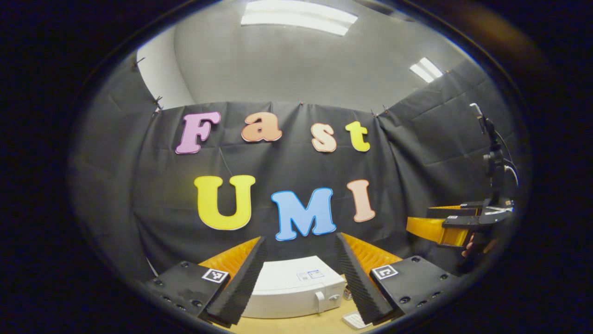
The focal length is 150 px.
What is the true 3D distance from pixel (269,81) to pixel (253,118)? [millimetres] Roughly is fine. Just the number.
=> 1362
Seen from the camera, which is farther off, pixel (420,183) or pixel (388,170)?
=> pixel (388,170)
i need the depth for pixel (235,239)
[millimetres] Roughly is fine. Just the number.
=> 633
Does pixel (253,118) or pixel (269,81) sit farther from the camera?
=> pixel (269,81)
